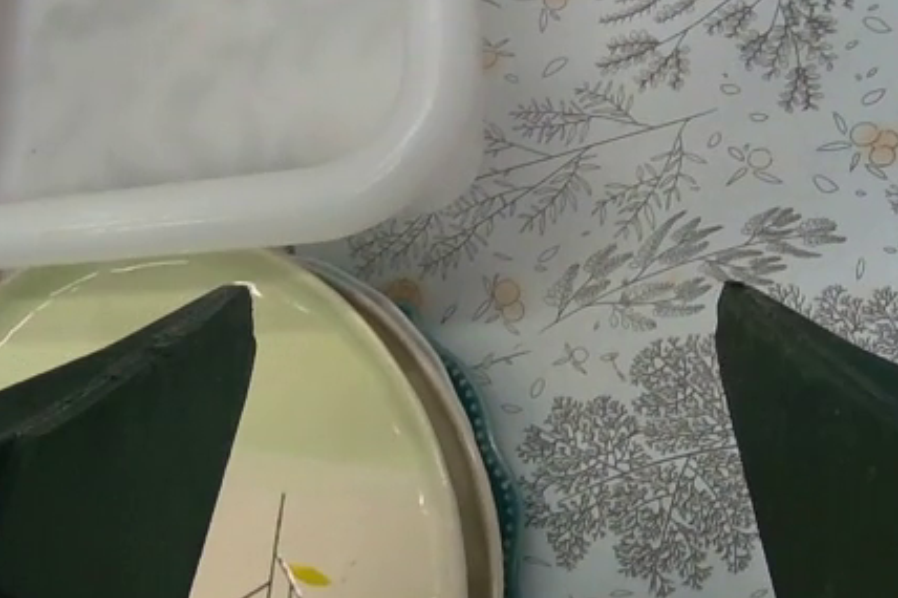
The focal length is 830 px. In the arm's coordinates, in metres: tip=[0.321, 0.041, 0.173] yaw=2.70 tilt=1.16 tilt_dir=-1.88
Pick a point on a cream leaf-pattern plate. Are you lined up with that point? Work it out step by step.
Cream leaf-pattern plate: pixel (334, 508)
Spot straight below the gripper: (619, 366)
Error right in the image ≈ -0.068 m
Error up in the image ≈ -0.043 m
Image right, in the arm's axes = (cos(yaw), sin(yaw)) = (cos(2.70), sin(2.70)) = (-0.904, 0.427)
Image up, in the arm's axes = (-sin(yaw), cos(yaw)) = (-0.427, -0.904)
Move = error right * image right + error up * image up = -0.068 * (-0.904, 0.427) + (-0.043) * (-0.427, -0.904) = (0.080, 0.010) m
New position = tip + move = (0.321, 0.041) + (0.080, 0.010) = (0.401, 0.051) m
Distance to move = sqrt(0.080^2 + 0.010^2) = 0.081 m
Lined up (within 0.02 m)? 0.081 >= 0.02, so no
